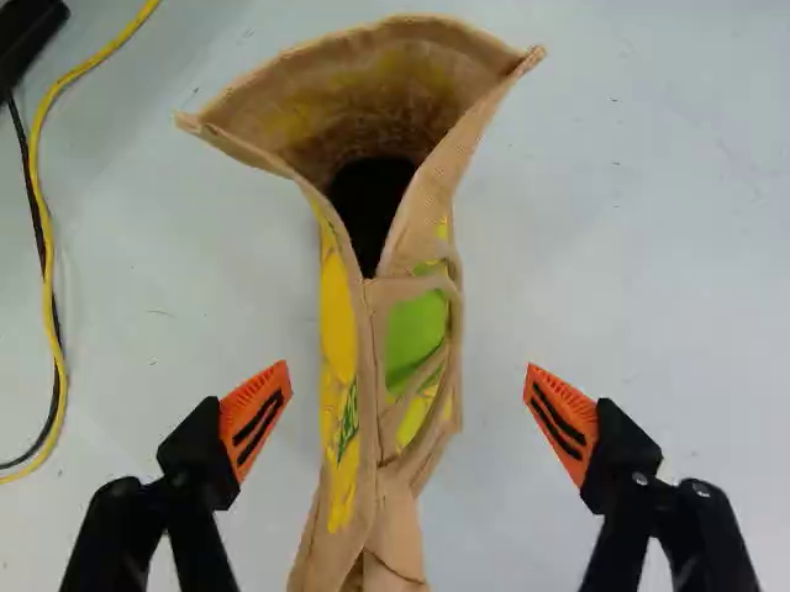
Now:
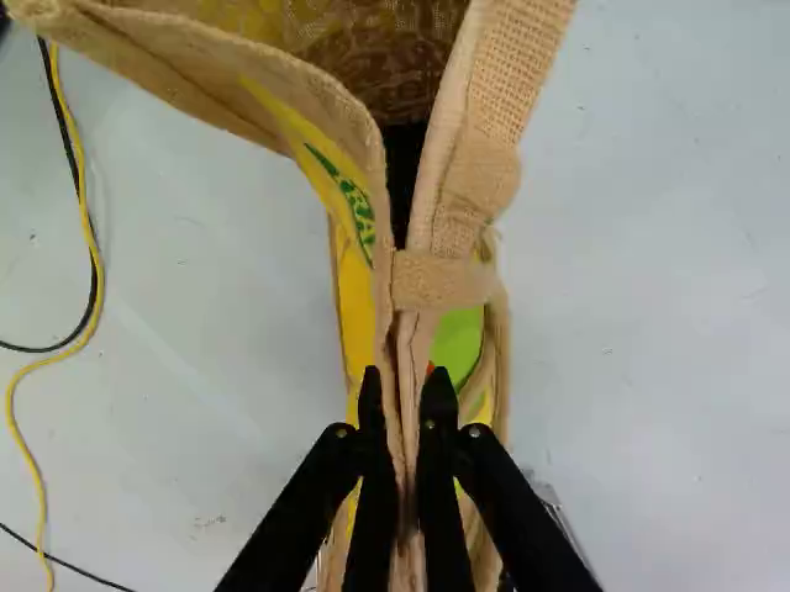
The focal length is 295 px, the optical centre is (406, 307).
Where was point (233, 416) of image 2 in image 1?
hidden
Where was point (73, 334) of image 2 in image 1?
[33, 448]
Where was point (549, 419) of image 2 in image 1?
hidden
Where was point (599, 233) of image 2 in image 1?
[662, 306]
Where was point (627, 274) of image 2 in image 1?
[705, 354]
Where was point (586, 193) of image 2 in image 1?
[639, 259]
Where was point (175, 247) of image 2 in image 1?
[147, 346]
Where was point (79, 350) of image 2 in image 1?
[38, 467]
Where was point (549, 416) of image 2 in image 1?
hidden
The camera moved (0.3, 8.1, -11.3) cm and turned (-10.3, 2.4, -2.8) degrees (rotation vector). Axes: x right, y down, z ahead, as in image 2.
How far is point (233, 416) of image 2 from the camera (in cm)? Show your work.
In image 1: hidden, so can't triangulate
Depth ~ 71.2 cm
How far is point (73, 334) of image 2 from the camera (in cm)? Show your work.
In image 1: (33, 448)
Lens distortion: too large to triangulate
Depth ~ 66.4 cm
